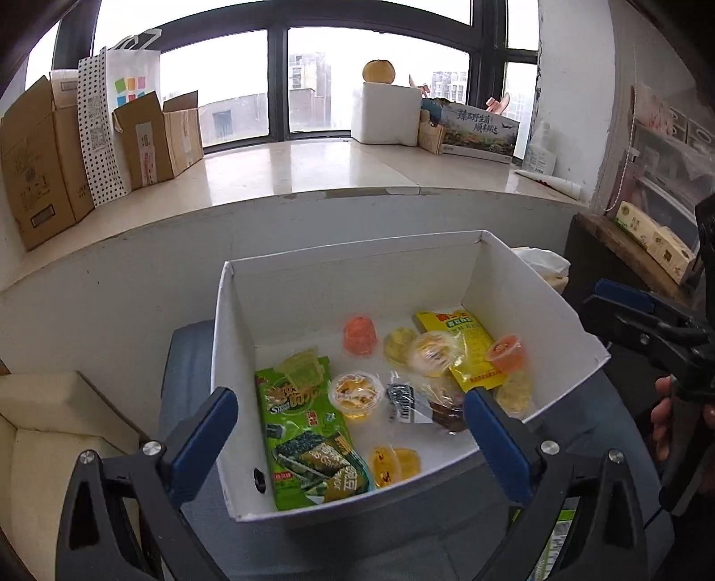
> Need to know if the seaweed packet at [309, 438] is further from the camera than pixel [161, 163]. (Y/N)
N
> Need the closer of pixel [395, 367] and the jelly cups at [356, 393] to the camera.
The jelly cups at [356, 393]
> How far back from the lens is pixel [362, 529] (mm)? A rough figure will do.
~167 mm
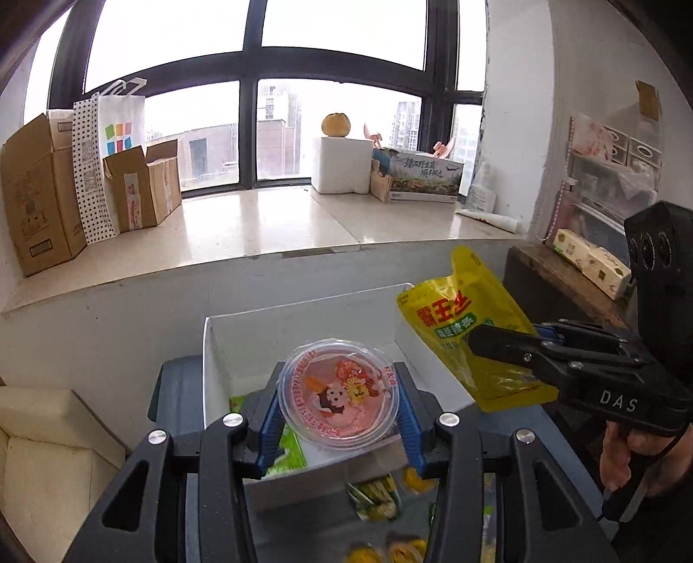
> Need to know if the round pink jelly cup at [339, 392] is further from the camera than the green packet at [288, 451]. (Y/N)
N
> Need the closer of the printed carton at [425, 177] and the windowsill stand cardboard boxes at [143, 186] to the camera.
The windowsill stand cardboard boxes
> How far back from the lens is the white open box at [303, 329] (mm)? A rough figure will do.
~352 mm
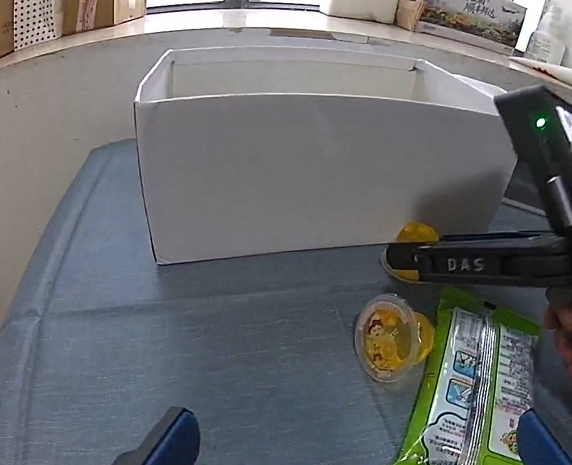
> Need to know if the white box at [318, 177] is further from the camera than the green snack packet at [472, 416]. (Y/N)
Y
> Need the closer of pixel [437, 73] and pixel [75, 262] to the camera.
Pixel [75, 262]
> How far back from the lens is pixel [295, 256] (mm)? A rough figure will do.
~283 mm
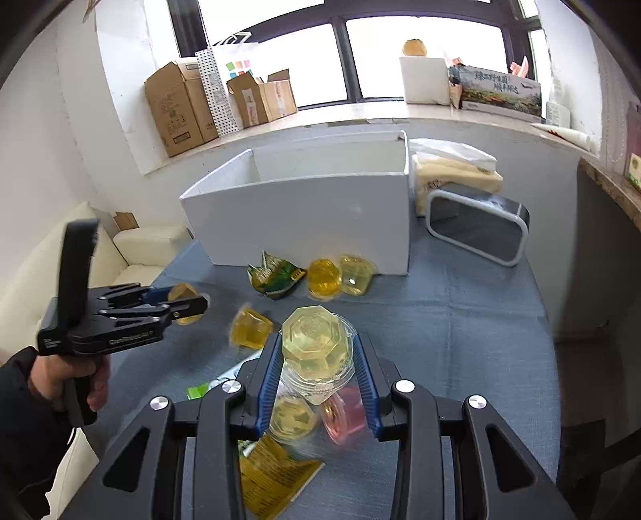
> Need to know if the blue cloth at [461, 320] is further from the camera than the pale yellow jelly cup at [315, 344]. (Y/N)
Y
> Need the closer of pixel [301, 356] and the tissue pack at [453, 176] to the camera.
Pixel [301, 356]
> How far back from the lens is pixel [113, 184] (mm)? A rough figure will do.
~807 mm
